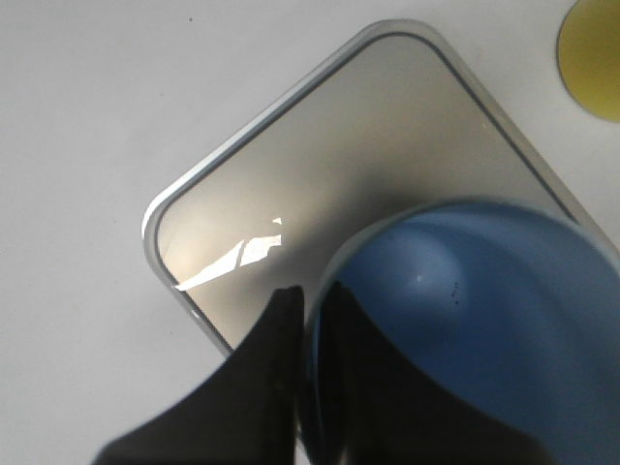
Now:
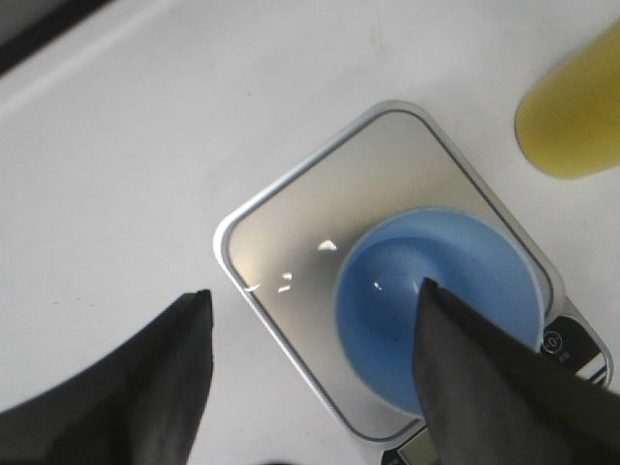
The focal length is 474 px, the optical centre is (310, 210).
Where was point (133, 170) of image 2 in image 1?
[33, 128]
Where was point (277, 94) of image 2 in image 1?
[228, 14]
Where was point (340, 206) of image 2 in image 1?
[318, 175]
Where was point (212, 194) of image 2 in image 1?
[145, 159]
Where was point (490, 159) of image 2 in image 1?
[523, 98]
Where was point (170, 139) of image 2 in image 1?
[82, 84]
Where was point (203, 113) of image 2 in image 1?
[126, 45]
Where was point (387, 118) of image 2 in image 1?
[383, 45]
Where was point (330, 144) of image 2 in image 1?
[302, 85]
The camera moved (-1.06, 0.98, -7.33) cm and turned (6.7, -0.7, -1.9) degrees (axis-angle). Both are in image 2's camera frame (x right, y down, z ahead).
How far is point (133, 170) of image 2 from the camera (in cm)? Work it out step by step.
Match in image 1: (33, 128)
Lens distortion: small
Corrected for the turn = (33, 128) rotated by (-6.7, 0.7, 1.9) degrees = (46, 176)
Parallax in x = 46 − 133 = -87 px
Pixels from centre = 46 − 310 = -264 px
Depth = (focal length × move right − pixels from centre × move ahead) / parallax = (474 × (-1.06) − (-264) × (-7.33)) / (-87) = (-502.44 − 1935.12) / (-87) = -2437.56 / (-87) = 28.0 cm
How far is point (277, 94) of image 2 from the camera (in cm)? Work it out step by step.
Match in image 1: (228, 14)
Lens distortion: small
Corrected for the turn = (228, 14) rotated by (-6.7, 0.7, 1.9) degrees = (242, 74)
Parallax in x = 242 − 277 = -35 px
Pixels from centre = 242 − 310 = -68 px
Depth = (focal length × move right − pixels from centre × move ahead) / parallax = (474 × (-1.06) − (-68) × (-7.33)) / (-35) = (-502.44 − 498.44) / (-35) = -1000.88 / (-35) = 28.6 cm
